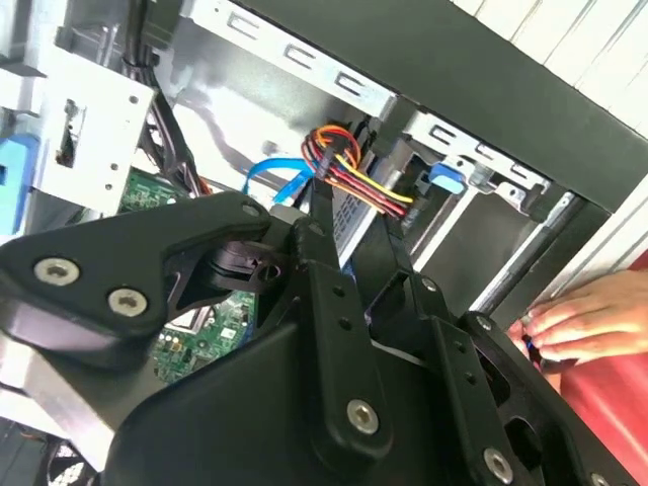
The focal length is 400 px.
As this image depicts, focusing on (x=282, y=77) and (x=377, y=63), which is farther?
(x=282, y=77)

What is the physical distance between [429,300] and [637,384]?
0.606 m

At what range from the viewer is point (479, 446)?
6.9 centimetres

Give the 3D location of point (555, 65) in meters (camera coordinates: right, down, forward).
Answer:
(0.098, -0.074, 0.167)

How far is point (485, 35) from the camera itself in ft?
0.497

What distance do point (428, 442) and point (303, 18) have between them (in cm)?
13.6

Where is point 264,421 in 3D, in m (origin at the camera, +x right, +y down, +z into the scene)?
(-0.009, 0.029, 0.065)

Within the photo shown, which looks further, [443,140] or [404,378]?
[443,140]

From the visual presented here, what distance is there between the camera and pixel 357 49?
0.148 meters

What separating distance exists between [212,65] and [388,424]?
30.0 cm

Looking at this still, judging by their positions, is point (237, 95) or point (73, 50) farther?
point (237, 95)

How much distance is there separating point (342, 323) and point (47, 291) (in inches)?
2.12

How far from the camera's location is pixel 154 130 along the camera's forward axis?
0.213 m

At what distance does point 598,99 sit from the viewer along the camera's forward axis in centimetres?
17.7

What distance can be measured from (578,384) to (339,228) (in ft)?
1.891

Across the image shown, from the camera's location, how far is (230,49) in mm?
296

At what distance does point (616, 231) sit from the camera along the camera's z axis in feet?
1.438

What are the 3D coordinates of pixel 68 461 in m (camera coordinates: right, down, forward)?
(-0.218, 0.189, 0.339)

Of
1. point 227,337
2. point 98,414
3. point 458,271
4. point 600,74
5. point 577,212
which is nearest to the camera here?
point 98,414

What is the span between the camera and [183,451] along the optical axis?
0.181ft

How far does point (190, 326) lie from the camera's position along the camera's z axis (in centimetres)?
39.8

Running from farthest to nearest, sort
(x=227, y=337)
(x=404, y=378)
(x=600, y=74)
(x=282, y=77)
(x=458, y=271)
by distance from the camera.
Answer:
(x=227, y=337)
(x=282, y=77)
(x=458, y=271)
(x=600, y=74)
(x=404, y=378)

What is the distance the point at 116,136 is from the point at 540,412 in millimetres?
173
